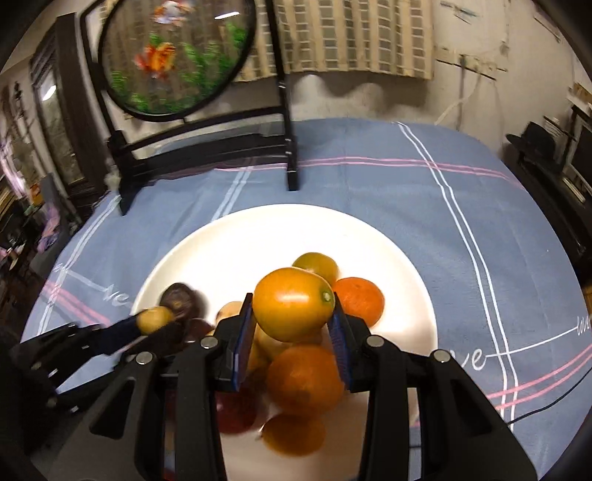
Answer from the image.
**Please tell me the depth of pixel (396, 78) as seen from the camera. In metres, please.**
Close to 0.677 m.

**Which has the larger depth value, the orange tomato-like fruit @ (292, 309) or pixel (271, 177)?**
The farther one is pixel (271, 177).

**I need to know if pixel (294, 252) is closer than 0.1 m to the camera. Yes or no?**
no

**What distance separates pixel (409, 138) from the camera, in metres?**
Approximately 0.361 m.

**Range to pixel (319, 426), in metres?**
The camera is 0.104 m from pixel (319, 426).

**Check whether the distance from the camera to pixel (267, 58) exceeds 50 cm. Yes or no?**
yes

